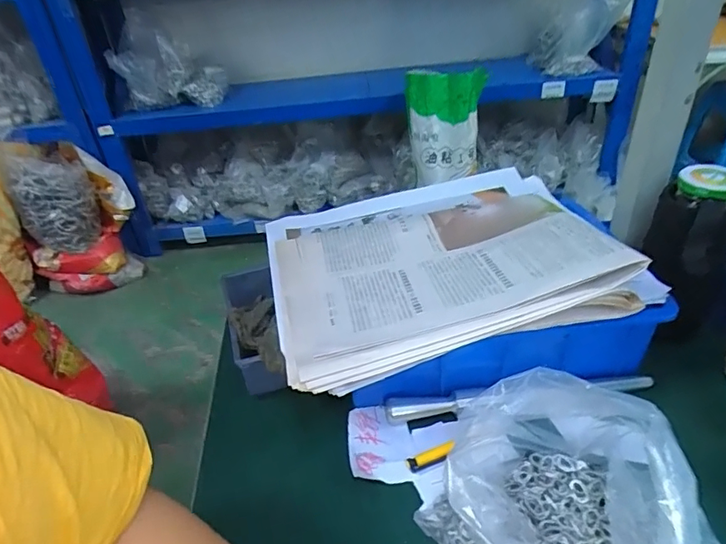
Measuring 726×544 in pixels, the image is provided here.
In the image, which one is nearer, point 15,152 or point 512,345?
point 512,345

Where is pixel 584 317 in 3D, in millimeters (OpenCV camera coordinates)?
(171, 35, 382)

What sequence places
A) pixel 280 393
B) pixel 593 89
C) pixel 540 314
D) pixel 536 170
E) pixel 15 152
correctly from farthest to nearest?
1. pixel 15 152
2. pixel 536 170
3. pixel 593 89
4. pixel 280 393
5. pixel 540 314

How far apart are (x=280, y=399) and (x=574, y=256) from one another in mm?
293

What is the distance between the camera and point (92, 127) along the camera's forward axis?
7.566 ft

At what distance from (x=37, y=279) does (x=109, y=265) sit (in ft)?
1.025

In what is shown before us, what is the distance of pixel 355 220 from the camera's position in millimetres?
544

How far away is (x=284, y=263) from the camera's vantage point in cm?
49.1

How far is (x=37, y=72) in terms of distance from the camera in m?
2.317

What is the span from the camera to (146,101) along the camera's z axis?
2.520 meters

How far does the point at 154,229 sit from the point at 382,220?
2.038 m

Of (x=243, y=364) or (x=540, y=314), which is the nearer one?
(x=540, y=314)

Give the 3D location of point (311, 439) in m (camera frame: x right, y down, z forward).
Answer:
(-0.046, 0.150, 0.446)

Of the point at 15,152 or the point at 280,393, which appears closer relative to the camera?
the point at 280,393

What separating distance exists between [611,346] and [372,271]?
21.5 centimetres

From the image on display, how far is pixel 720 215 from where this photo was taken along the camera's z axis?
0.397 meters

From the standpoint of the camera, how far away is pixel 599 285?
37.2cm

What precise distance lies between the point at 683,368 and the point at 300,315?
1.247 ft

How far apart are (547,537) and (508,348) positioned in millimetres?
154

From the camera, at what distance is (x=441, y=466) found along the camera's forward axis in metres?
0.397

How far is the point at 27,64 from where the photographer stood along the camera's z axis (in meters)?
2.322

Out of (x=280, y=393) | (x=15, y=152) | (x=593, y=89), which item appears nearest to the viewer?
(x=280, y=393)

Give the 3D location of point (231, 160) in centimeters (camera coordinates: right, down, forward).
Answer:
(-60.5, -51.7, 229.2)
